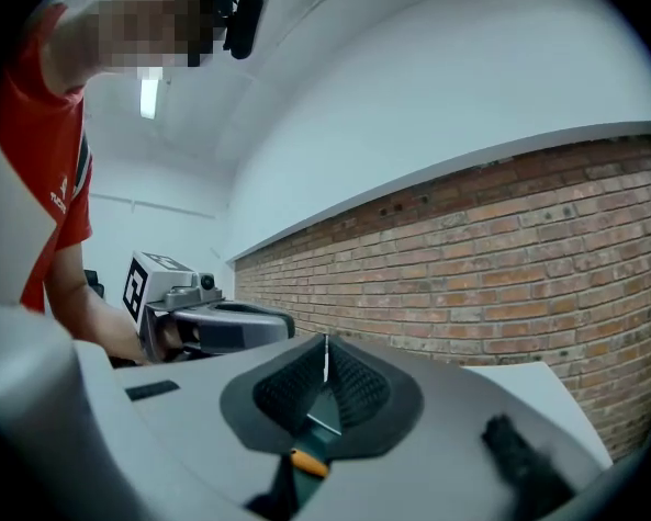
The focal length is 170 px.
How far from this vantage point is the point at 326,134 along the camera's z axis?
904 mm

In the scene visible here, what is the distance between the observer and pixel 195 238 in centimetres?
215.8

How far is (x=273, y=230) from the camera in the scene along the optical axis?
1.254 meters

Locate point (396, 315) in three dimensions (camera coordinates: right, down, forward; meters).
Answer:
(0.311, 0.242, 0.678)

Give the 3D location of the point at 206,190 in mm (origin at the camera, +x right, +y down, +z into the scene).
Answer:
(-2006, -1173, 2315)

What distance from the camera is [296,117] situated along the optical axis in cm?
121.7

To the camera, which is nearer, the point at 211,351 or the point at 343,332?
the point at 211,351

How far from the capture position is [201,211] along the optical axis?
7.347ft

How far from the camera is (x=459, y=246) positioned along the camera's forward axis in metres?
0.520

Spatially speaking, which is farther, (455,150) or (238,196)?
(238,196)

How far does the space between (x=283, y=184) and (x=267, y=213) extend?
306mm

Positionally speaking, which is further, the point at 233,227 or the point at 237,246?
the point at 233,227

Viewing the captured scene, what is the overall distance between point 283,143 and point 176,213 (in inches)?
80.27

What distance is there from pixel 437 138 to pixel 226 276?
2.794m

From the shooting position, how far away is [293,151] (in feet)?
3.820

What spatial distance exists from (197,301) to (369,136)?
90.6 centimetres

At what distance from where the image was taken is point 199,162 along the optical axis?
2.222 meters
